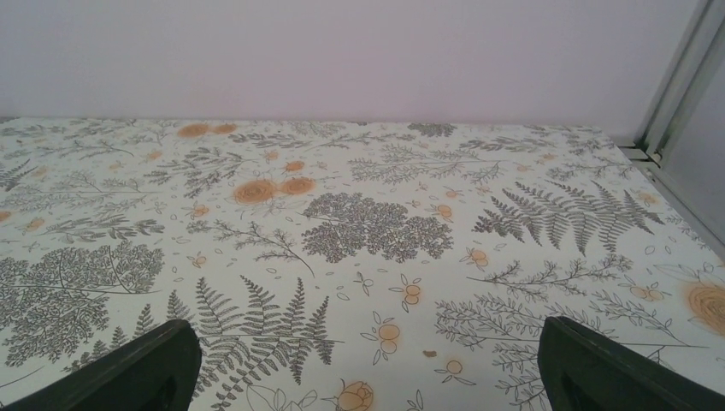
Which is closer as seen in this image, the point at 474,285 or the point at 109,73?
the point at 474,285

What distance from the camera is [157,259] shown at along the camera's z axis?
0.282 m

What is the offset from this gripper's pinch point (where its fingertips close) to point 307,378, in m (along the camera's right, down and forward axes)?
(-0.033, 0.061, 0.108)

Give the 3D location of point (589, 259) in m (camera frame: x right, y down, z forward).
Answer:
(0.165, 0.037, 0.267)

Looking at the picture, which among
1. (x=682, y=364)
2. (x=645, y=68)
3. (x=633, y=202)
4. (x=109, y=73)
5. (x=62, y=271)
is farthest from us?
(x=109, y=73)

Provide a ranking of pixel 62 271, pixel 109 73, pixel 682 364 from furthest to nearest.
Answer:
pixel 109 73
pixel 62 271
pixel 682 364

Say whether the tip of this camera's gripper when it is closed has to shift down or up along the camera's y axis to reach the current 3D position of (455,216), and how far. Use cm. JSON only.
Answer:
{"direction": "up", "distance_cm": 2.8}

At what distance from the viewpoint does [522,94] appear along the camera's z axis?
435 mm

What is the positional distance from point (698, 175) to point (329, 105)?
0.409 m

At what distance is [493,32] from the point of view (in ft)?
1.300

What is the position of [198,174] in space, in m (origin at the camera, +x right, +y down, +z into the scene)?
(-0.173, -0.036, 0.383)

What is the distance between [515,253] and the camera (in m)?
0.276

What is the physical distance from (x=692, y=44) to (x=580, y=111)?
11.3 centimetres

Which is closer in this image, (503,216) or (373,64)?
(503,216)

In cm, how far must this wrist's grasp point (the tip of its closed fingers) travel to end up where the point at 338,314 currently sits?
14.7

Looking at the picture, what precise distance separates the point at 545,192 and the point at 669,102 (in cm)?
21.5

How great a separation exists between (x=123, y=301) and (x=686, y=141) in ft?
1.792

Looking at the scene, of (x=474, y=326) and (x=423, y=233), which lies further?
(x=423, y=233)

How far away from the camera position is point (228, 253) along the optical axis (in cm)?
28.7

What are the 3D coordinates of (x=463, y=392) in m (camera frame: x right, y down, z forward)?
(0.053, 0.098, 0.195)

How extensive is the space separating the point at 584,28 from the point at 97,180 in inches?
21.12

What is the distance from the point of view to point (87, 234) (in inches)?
12.20

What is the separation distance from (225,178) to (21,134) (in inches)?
12.79

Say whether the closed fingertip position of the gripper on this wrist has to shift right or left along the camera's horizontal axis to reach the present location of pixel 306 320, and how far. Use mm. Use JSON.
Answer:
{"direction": "left", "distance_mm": 39}

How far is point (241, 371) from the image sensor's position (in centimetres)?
20.8

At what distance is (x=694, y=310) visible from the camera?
230 millimetres

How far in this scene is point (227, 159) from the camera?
0.405 meters
